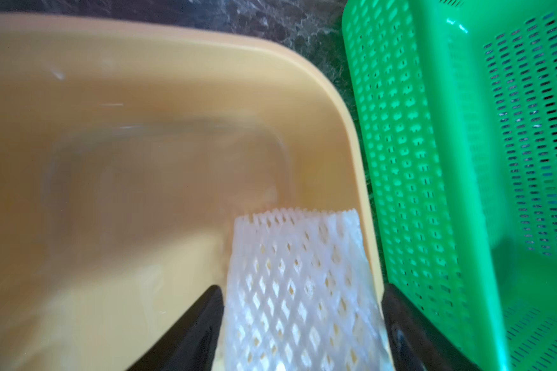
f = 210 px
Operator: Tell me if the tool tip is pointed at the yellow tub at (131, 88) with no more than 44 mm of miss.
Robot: No
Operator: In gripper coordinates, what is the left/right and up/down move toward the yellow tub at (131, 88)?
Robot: 7.9 cm to the left, 7.7 cm up
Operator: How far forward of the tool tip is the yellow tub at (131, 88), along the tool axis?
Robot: About 4.4 cm
